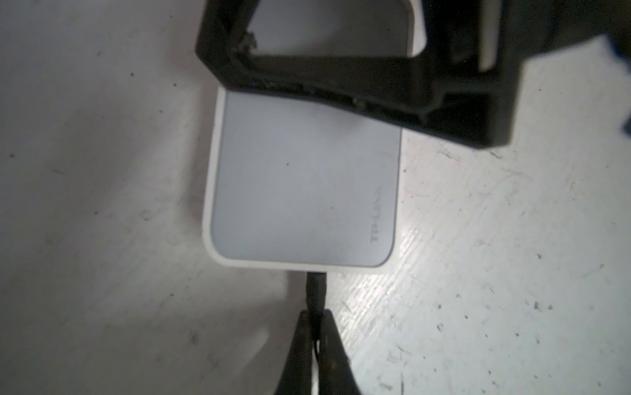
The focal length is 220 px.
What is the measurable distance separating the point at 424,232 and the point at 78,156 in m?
0.150

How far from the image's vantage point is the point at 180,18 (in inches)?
3.69

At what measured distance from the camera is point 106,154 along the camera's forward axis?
86 mm

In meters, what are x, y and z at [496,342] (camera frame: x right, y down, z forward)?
(0.095, 0.073, 0.115)

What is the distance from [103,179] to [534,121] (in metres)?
0.215

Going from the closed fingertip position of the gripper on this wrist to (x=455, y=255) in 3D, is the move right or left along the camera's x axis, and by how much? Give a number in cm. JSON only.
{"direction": "right", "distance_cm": 7.3}

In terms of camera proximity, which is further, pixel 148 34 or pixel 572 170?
pixel 572 170

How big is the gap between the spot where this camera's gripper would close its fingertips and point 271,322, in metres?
0.017

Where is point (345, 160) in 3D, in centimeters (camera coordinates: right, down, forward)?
(1.2, -1.1, 8.3)

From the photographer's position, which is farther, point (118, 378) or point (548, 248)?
point (548, 248)

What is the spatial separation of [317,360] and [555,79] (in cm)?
19.6

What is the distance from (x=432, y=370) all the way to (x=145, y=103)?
0.561 feet

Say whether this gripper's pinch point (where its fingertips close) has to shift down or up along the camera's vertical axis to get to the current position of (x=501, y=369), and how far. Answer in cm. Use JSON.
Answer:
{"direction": "down", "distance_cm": 3.5}

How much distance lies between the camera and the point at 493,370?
11.4 cm

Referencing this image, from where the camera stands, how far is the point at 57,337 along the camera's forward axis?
0.264 feet

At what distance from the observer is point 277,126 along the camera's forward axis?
0.080 meters

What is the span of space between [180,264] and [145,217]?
2.2cm

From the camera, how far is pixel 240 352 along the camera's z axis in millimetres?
92

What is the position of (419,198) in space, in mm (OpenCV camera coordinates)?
(53, 3, 110)

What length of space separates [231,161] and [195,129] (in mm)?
30

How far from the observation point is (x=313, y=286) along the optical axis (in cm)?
9.2

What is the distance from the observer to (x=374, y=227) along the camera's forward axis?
3.27 inches

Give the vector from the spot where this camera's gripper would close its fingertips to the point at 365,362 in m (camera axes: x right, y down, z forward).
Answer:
(0.024, 0.022, 0.008)

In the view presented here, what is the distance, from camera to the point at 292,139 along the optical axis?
8.0 centimetres

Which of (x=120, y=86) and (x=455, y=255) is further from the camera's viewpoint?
(x=455, y=255)
